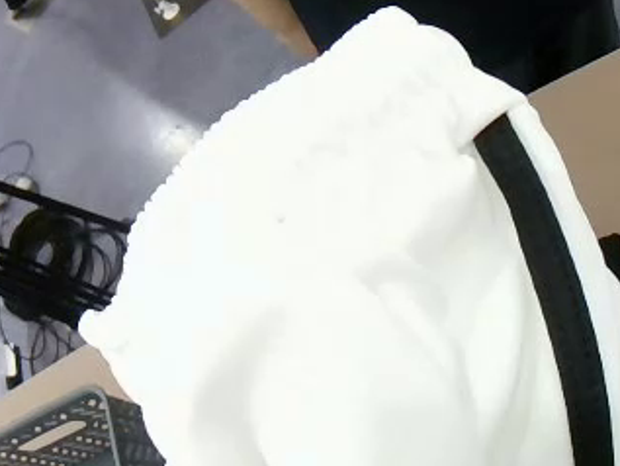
I'd like the distance from the camera to the surface at (177, 16). Use centimetres.

219.3 cm

Which is at less depth: the surface at (354, 169) or the surface at (124, 12)?

The surface at (354, 169)

Compute the depth of the cloth at pixel (399, 425) in camera coordinates. Use centimetres.

11.3 cm

How far off is the surface at (44, 83) from whoever took this picture in centimetres?

244.4 cm

From the camera, how far is the surface at (511, 349) in centimetres?

13.2 cm

Depth of the surface at (358, 265) from the viewer in centimetres?

12.4 cm

